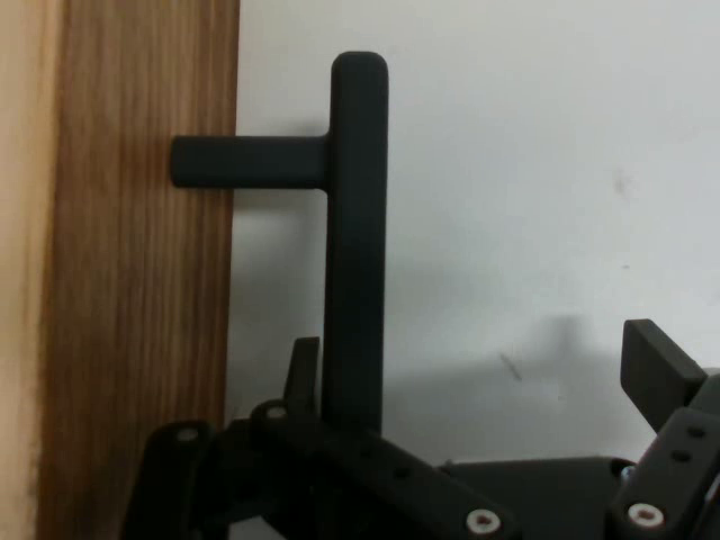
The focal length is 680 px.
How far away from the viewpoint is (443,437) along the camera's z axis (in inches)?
8.63

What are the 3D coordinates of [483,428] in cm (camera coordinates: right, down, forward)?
(3.9, 5.1, 21.8)

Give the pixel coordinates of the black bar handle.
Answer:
(358, 224)

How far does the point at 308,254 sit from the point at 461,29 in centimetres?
9.3

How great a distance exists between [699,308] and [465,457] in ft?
0.283

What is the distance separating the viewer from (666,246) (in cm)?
21.6

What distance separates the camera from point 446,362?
22.2 centimetres

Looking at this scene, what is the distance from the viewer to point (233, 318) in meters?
0.229

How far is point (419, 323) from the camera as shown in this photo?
22.5 centimetres

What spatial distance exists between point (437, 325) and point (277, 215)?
0.214ft

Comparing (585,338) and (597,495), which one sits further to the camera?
(585,338)

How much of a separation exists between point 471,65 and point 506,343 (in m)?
0.094

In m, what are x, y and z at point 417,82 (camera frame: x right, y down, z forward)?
(0.020, -0.064, 0.233)

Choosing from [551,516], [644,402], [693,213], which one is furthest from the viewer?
[693,213]

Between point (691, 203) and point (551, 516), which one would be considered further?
point (691, 203)

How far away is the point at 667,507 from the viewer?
9.3 cm

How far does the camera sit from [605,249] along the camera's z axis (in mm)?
219

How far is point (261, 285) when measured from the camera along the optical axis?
0.751ft
